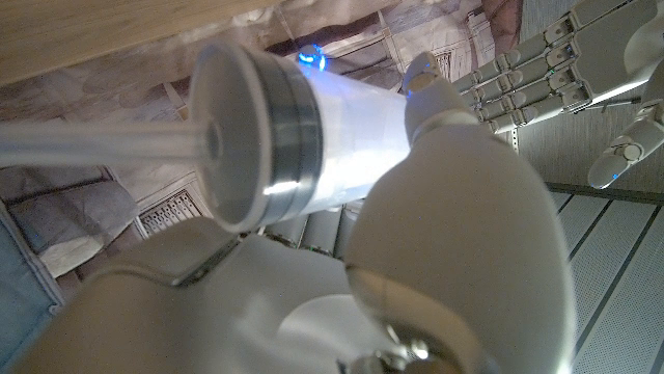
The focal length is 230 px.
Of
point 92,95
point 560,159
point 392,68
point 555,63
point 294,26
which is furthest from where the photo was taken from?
point 560,159

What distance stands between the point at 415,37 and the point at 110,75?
81.7 cm

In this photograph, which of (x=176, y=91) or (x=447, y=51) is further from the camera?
(x=447, y=51)

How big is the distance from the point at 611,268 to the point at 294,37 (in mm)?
2011

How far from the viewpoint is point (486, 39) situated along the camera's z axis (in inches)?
35.26

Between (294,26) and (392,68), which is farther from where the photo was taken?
(392,68)

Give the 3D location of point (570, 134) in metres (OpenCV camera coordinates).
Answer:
(1.754, -0.419, 1.737)

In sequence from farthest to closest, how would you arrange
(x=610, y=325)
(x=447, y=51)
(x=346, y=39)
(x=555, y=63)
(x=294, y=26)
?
(x=610, y=325) → (x=447, y=51) → (x=346, y=39) → (x=294, y=26) → (x=555, y=63)

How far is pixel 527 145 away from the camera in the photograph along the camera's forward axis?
6.576 ft

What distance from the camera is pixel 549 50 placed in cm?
23.7

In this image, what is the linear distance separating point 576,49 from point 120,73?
0.66 meters

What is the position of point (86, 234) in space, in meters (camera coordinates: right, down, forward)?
(-0.501, 0.073, 0.467)

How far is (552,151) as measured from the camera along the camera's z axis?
1883mm

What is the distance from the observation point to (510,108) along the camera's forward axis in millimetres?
257

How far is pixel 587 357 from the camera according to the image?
1.09m

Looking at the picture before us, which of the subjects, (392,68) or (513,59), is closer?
(513,59)

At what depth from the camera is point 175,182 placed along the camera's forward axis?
511mm

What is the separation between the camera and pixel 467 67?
2.918 ft

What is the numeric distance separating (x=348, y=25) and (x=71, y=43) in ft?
1.89

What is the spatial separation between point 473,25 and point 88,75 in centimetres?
112.2

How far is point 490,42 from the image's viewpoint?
906mm

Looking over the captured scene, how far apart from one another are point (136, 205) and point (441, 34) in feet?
3.30

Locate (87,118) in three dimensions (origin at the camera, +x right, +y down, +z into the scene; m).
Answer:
(-0.461, -0.131, 0.431)
